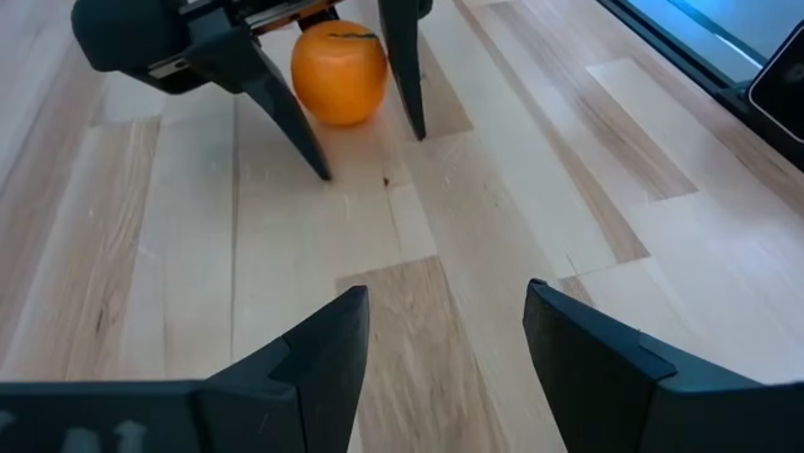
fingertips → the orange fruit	0.142 m
